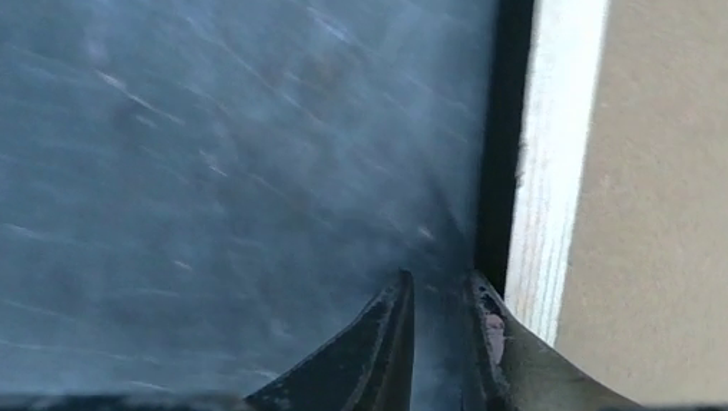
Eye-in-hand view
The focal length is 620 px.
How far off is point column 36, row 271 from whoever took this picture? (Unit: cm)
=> roughly 13.5 centimeters
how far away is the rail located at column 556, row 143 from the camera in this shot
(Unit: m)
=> roughly 0.133 meters
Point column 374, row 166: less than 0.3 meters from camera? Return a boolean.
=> true
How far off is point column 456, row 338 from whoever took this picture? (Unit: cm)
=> roughly 16.3 centimeters
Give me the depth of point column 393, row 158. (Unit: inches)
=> roughly 5.4 inches
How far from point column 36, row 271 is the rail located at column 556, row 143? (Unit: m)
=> roughly 0.112 meters
